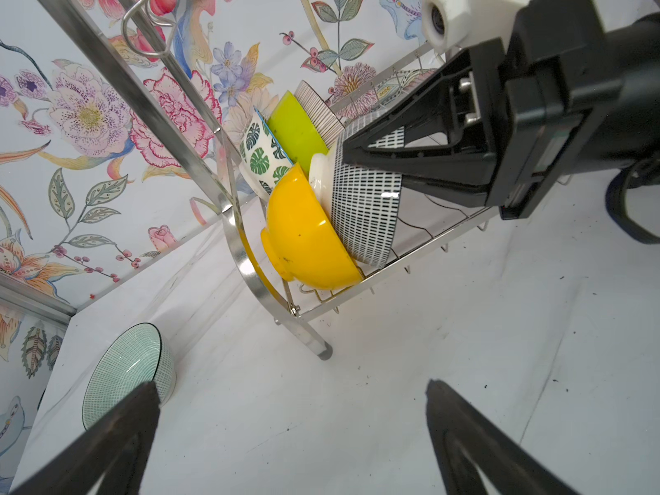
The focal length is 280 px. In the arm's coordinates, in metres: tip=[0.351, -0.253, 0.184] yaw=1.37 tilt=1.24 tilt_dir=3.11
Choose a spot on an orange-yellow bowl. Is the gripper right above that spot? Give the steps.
Orange-yellow bowl: at (306, 251)
Going straight down, the gripper lands at: (393, 460)
Gap right in the picture ≈ -0.012 m
Gap up in the picture ≈ 0.106 m
Picture right, in the arm's axes = (cos(yaw), sin(yaw)) = (cos(1.37), sin(1.37)) = (0.199, 0.980)
Picture up, in the arm's axes = (-sin(yaw), cos(yaw)) = (-0.980, 0.199)
Move = gap right × picture right + gap up × picture up = -0.012 × (0.199, 0.980) + 0.106 × (-0.980, 0.199) = (-0.106, 0.009) m
New position = tip + move = (0.351, -0.253) + (-0.106, 0.009) = (0.245, -0.244) m
Length of the move = √((-0.106)² + 0.009²) = 0.106 m
Lined up (within 0.02 m)? 0.106 ≥ 0.02, so no
